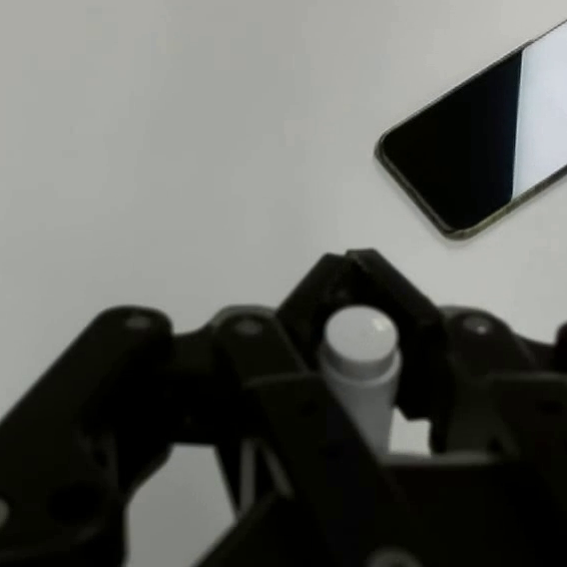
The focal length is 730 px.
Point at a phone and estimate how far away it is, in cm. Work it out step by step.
Location: (523, 122)
Edge pixels: (486, 68), (558, 178)
Apparent size = √((558 − 486)² + (178 − 68)²) = 131 px
True size ≈ 7.6 cm
Distance = focal length × true size ÷ apparent size = 730 × 7.6 ÷ 131 = 42.4 cm
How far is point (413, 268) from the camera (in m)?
0.386
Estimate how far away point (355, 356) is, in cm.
12.0
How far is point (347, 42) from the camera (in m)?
0.452
